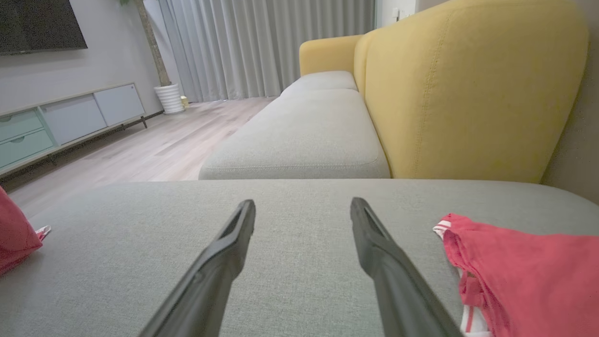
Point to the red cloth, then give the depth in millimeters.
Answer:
(534,274), 199 millimeters

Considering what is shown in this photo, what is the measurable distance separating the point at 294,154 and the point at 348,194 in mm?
293

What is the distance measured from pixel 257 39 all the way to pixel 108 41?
5.949ft

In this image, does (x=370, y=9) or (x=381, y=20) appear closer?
(x=381, y=20)

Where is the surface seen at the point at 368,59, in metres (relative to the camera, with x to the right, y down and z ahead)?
(0.383, -0.603, 1.353)

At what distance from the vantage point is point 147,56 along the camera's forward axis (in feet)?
10.442

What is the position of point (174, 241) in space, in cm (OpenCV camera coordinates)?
(-18.1, 10.5, 33.2)

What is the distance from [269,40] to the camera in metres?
3.522

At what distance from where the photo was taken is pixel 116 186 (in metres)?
0.567

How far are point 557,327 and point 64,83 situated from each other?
326.1 centimetres

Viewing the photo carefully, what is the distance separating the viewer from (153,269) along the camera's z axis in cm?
28.8

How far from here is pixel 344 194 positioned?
1.330ft

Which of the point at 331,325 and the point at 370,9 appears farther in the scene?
the point at 370,9

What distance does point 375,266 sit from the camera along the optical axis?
0.076 metres

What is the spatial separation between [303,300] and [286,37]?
3829mm

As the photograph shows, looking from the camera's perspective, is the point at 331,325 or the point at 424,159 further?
the point at 424,159

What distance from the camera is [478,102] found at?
45.4 cm

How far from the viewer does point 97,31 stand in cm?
252.2
